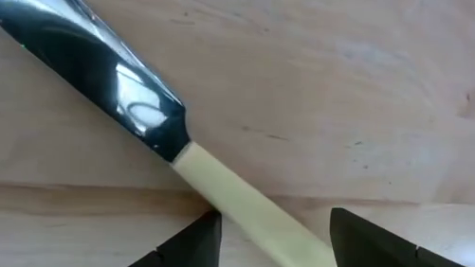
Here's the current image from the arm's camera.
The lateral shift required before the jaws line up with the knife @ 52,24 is 1.8 inches to the left.
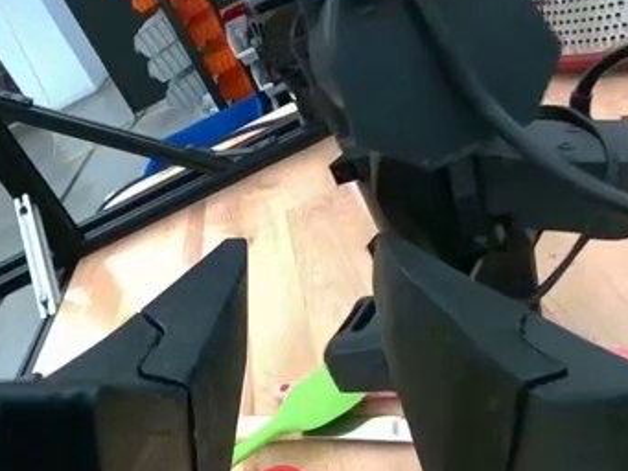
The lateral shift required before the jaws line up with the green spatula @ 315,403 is 1.1 inches to the right.
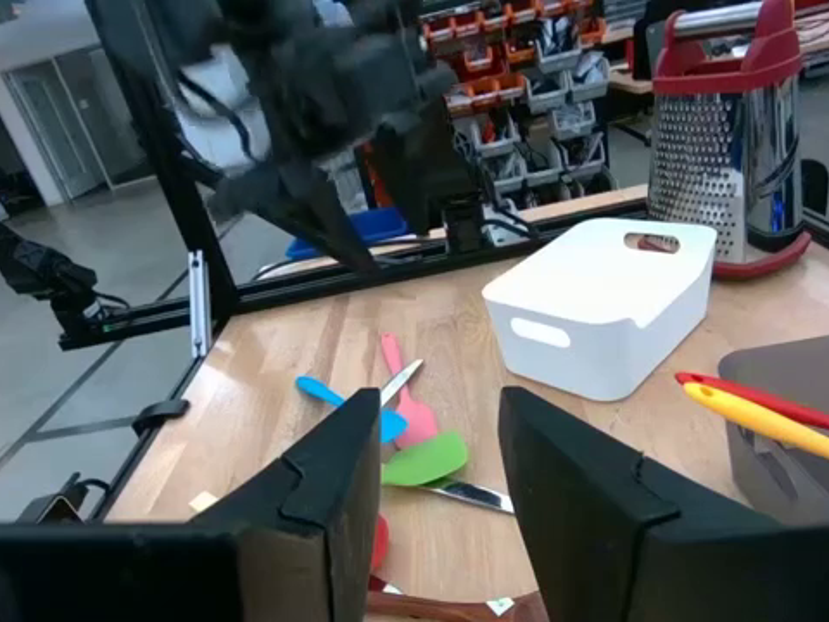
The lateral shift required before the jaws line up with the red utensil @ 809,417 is 8.5 inches to the right.
